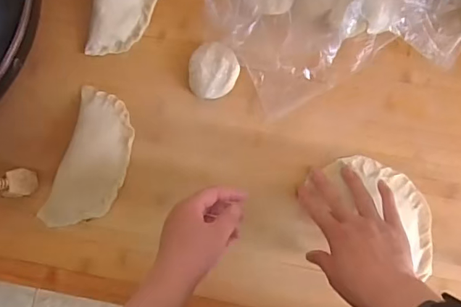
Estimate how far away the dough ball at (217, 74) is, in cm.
57.0
